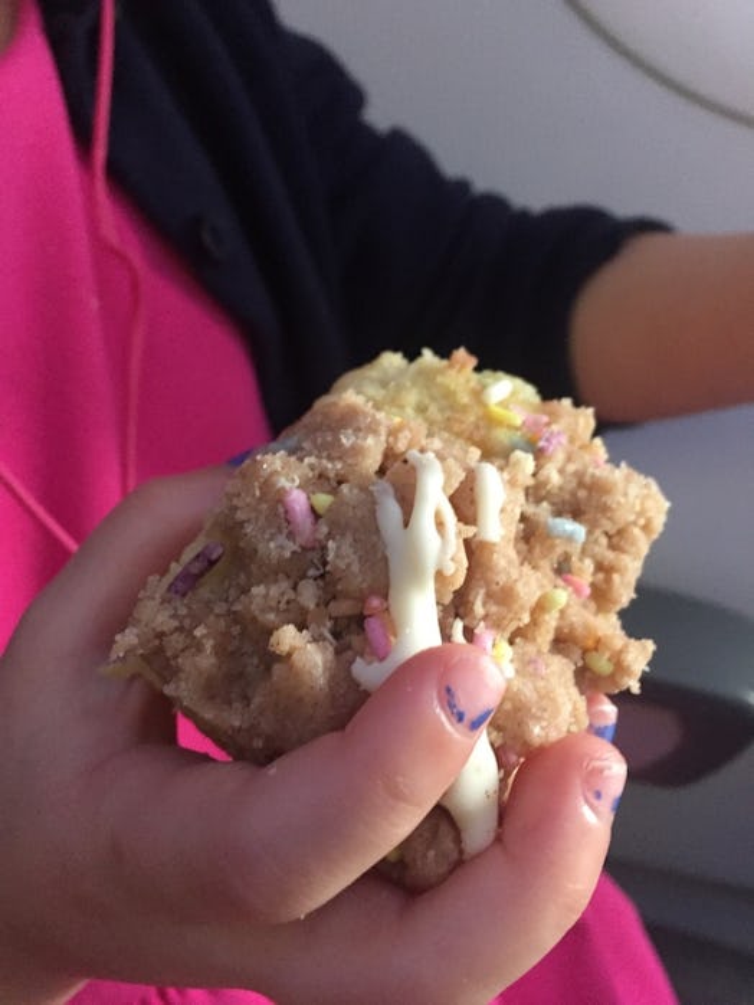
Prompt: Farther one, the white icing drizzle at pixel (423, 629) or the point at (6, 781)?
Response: The farther one is the point at (6, 781).

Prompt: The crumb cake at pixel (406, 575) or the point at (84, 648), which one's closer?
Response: Going with the crumb cake at pixel (406, 575).

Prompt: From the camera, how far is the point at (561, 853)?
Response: 19.7 cm from the camera.

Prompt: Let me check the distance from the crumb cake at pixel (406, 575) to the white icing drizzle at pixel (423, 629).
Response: Best guess: 0.7 cm.

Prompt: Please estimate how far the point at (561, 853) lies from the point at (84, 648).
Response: Estimated: 7.5 cm.

